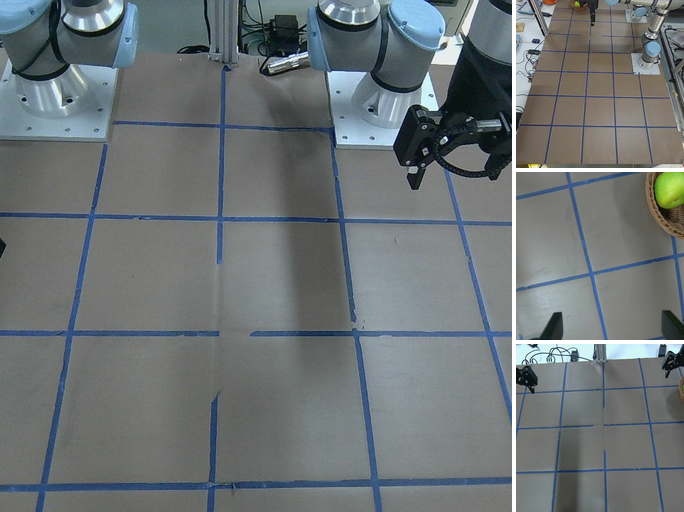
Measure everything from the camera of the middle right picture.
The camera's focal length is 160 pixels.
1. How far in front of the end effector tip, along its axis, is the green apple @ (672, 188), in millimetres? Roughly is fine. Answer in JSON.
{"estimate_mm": 206}
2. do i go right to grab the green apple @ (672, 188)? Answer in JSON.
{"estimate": true}
